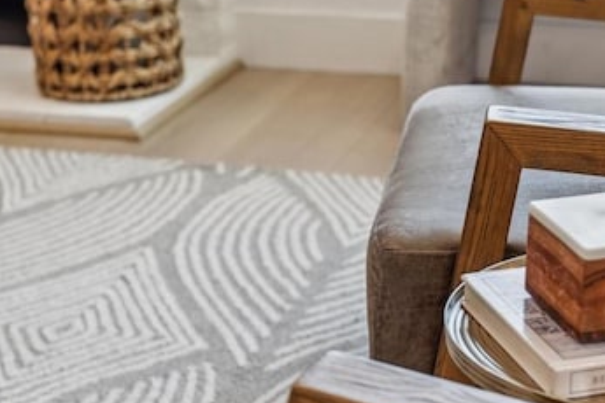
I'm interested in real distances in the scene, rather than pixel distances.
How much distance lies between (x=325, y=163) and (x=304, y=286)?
0.64 metres

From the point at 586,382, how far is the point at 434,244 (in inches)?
17.6

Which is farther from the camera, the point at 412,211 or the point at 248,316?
the point at 248,316

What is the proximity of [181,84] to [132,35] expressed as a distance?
236 millimetres

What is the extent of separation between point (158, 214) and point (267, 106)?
0.76m

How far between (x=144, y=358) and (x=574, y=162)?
0.88 meters

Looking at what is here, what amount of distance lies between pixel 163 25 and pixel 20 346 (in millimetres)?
1239

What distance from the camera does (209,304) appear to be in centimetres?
208

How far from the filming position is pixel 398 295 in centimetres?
142

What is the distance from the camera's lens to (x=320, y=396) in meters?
0.73

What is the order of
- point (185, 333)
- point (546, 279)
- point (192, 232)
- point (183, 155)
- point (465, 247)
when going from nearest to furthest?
point (546, 279) → point (465, 247) → point (185, 333) → point (192, 232) → point (183, 155)

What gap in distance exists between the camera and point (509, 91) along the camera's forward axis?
1.83m

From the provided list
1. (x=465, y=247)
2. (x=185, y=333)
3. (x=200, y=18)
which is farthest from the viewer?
(x=200, y=18)

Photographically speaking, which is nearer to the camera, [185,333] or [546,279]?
[546,279]

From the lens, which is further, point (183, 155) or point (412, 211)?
point (183, 155)

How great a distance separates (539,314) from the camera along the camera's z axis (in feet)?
3.37

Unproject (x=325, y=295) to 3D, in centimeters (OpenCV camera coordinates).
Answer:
(4, 15, 211)

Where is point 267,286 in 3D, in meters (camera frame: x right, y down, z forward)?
(-0.06, 0.14, 2.15)

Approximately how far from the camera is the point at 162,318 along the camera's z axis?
6.70 ft

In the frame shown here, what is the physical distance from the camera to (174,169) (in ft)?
8.86

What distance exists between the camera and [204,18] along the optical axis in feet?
11.0

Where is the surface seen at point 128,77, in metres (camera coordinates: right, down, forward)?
(-0.40, -0.29, 2.99)

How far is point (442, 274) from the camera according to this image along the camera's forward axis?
139 cm
